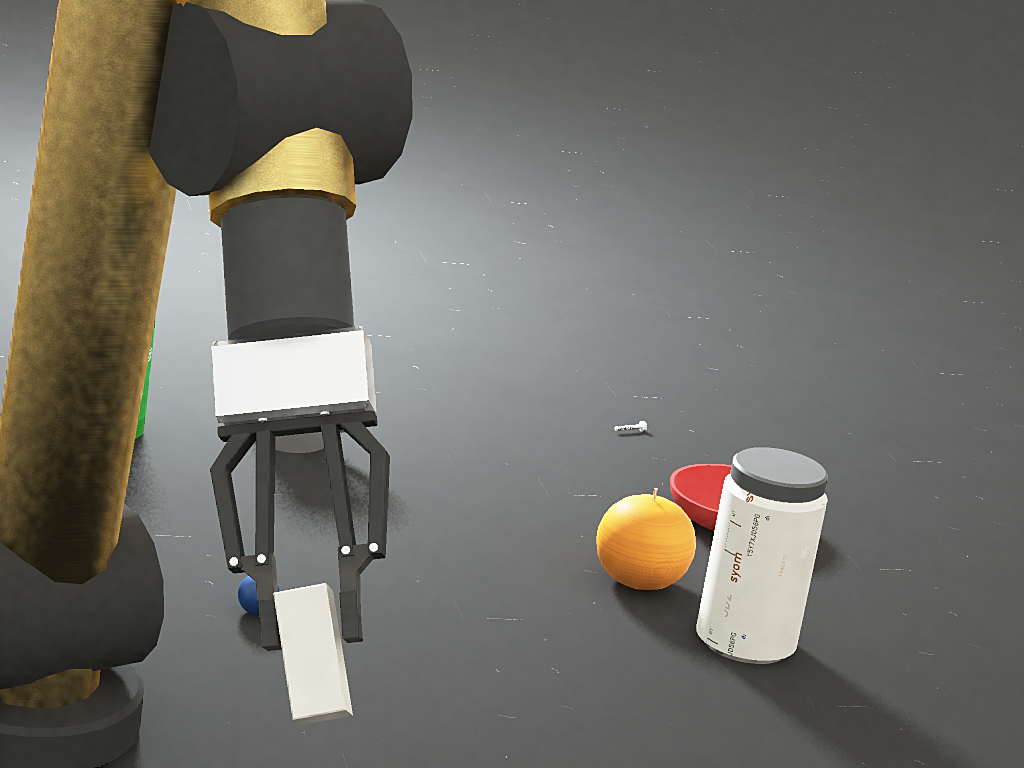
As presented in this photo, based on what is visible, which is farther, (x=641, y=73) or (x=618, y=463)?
(x=641, y=73)

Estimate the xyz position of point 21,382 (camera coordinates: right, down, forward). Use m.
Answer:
(-0.291, -0.001, 1.482)

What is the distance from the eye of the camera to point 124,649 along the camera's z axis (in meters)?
1.572

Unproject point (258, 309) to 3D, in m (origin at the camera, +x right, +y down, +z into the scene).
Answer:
(-0.137, -0.040, 1.349)

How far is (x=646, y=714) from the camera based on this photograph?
1750 mm

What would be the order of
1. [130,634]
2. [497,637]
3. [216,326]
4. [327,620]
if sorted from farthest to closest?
[216,326] > [497,637] > [130,634] > [327,620]

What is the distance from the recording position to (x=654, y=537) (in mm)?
1903

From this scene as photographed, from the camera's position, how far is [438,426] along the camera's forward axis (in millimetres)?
2198

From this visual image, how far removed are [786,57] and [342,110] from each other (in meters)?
2.527

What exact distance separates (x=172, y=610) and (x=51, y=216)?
44.3 cm

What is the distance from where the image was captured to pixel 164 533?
191.0cm

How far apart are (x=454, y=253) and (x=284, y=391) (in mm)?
1325

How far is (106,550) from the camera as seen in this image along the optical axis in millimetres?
1543

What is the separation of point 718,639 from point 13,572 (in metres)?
0.568

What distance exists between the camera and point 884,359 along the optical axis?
2.550 m

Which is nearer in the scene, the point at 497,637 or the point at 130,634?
the point at 130,634

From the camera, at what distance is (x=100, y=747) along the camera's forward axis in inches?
61.53
